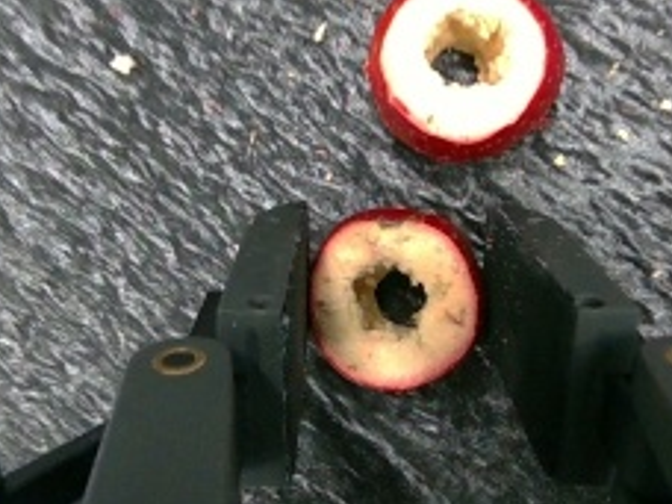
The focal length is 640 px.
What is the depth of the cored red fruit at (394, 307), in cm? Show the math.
Actual size: about 2.4 cm
Opposite edges: (394, 207), (394, 390)
Apparent size = 390 - 207 = 183 px
Depth = focal length * actual size / apparent size = 640 * 2.4 / 183 = 8.4 cm
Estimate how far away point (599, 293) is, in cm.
7.1
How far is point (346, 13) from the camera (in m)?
0.120
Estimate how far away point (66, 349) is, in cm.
12.2
